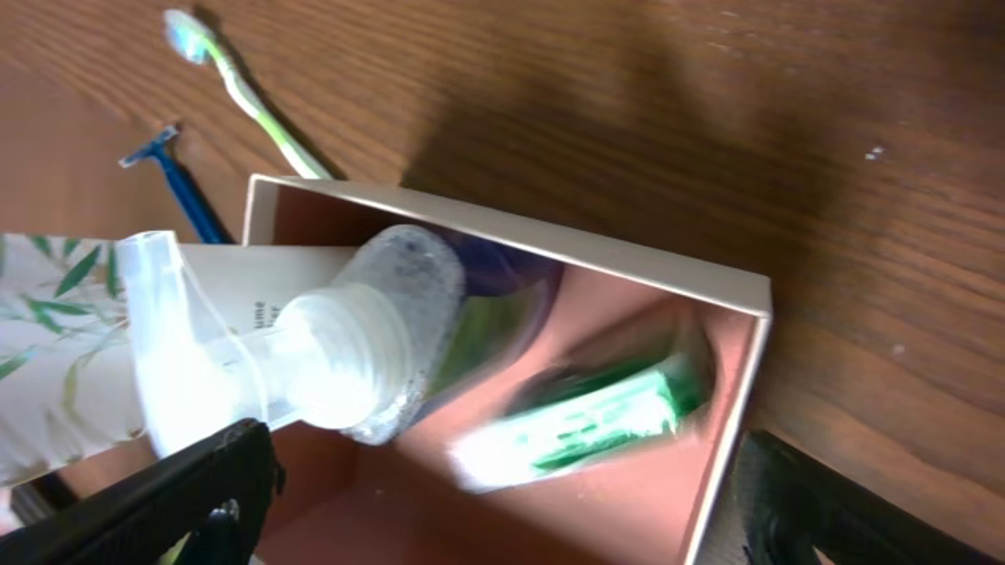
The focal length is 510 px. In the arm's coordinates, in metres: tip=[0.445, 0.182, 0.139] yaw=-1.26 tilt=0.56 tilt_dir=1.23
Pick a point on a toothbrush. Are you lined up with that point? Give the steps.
Toothbrush: at (193, 41)
Going straight down, the gripper lands at: (648, 331)
Gap right in the image ≈ -0.292 m
Gap up in the image ≈ 0.166 m
Image right, in the arm's axes = (cos(yaw), sin(yaw)) = (cos(-1.26), sin(-1.26)) = (0.306, -0.952)
Image up, in the arm's axes = (-sin(yaw), cos(yaw)) = (0.952, 0.306)
Move = gap right × image right + gap up × image up = -0.292 × (0.306, -0.952) + 0.166 × (0.952, 0.306) = (0.069, 0.329) m
Goal = tip + move = (0.445, 0.182) + (0.069, 0.329) = (0.514, 0.511) m
Length of the move = √(0.069² + 0.329²) = 0.336 m
Lined up (within 0.02 m)? 0.336 ≥ 0.02, so no
